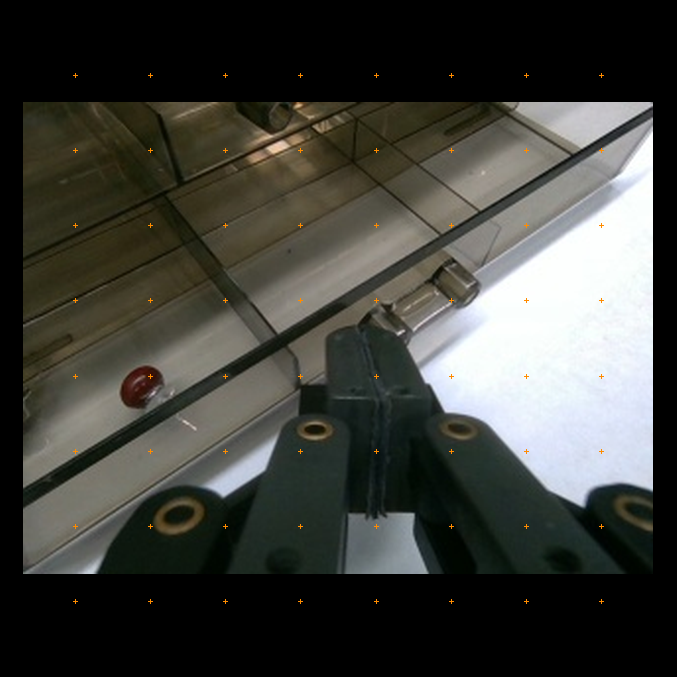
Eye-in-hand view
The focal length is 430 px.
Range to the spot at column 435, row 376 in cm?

12.4 cm.

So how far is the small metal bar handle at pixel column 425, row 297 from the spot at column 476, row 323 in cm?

3.2 cm.

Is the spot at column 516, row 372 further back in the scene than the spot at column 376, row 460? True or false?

True.

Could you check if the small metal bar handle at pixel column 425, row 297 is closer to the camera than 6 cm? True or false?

False.

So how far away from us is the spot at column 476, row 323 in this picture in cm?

13.4 cm.

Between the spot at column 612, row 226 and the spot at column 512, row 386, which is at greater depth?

The spot at column 612, row 226.

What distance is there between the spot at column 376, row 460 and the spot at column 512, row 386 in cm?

6.8 cm.

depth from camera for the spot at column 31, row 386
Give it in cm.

11.4 cm.

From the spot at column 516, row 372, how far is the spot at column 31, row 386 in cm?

13.7 cm.

